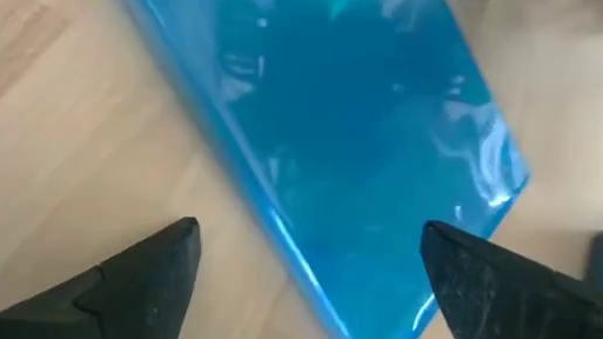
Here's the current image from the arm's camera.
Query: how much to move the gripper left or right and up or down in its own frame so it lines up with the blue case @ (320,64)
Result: 0.7 centimetres to the right, then 4.8 centimetres up
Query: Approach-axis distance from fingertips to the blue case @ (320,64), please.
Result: 4.4 centimetres
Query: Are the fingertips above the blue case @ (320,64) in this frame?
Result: no
